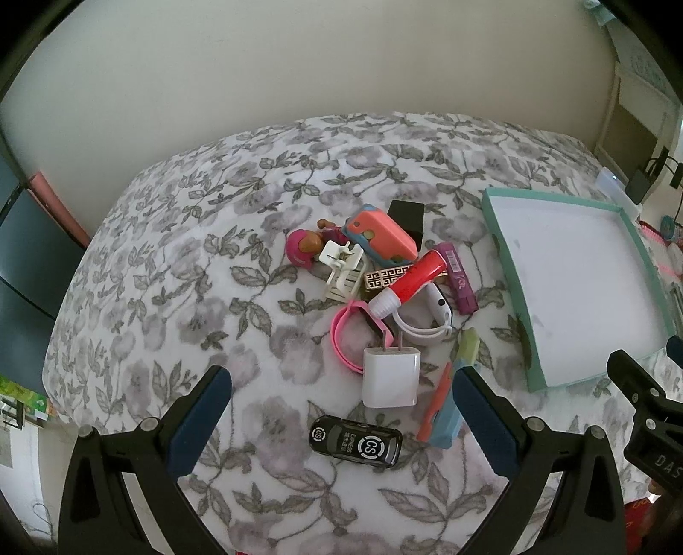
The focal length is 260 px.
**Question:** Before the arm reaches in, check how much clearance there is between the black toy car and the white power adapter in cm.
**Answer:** About 1.3 centimetres

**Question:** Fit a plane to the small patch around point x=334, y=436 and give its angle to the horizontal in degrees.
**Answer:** About 22 degrees

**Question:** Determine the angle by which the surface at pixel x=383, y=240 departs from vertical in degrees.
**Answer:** About 21 degrees

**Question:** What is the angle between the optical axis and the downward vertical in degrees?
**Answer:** About 34 degrees

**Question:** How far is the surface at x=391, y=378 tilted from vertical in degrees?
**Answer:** About 62 degrees

